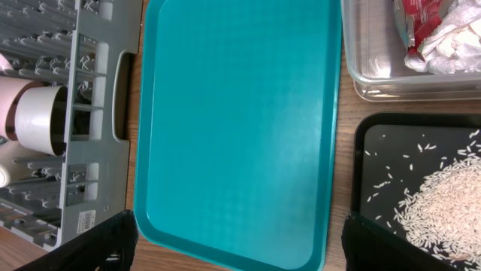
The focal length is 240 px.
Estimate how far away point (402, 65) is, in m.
0.259
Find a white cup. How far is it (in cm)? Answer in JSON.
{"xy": [42, 104], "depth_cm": 35.9}
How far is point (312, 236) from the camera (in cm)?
29.4
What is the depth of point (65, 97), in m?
0.379
